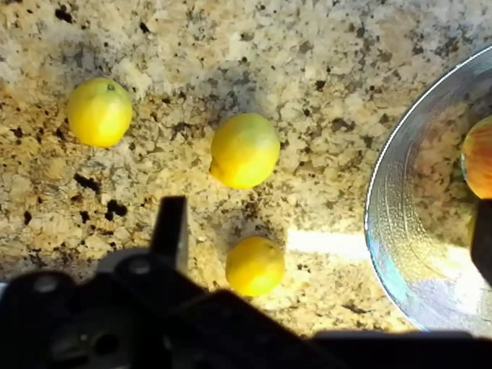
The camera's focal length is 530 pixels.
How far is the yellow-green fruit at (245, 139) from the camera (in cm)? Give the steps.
Actual span ≈ 6.6 cm
Opposite edges: (243, 188), (247, 113)
Apparent span = √((247 - 243)² + (188 - 113)²) = 75 px
Depth = focal length × actual span / apparent span = 530 × 6.6 / 75 = 46.6 cm
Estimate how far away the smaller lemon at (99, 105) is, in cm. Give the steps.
Actual span ≈ 6.1 cm
Opposite edges: (99, 78), (99, 146)
Apparent span = 146 - 78 = 68 px
Depth = focal length × actual span / apparent span = 530 × 6.1 / 68 = 47.5 cm
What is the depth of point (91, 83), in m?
0.471
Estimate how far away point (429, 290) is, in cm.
47.5
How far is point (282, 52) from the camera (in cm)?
47.4
